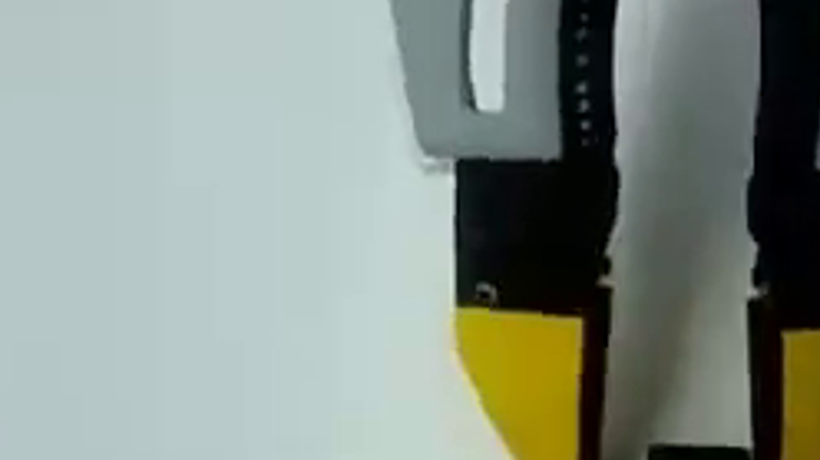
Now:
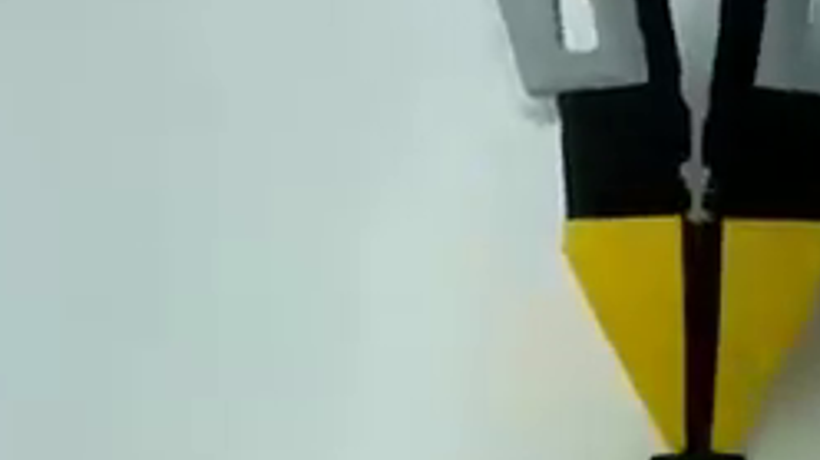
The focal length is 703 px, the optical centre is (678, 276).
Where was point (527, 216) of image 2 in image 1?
hidden
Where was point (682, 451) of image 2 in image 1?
moved
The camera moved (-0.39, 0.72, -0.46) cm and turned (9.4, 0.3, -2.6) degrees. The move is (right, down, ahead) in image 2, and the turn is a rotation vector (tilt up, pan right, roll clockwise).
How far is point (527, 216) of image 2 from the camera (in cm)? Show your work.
Match in image 1: hidden, so can't triangulate
Estimated depth ~ 17.5 cm
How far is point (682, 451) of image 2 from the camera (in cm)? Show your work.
Match in image 1: it moved, so can't triangulate
Estimated depth ~ 13.9 cm
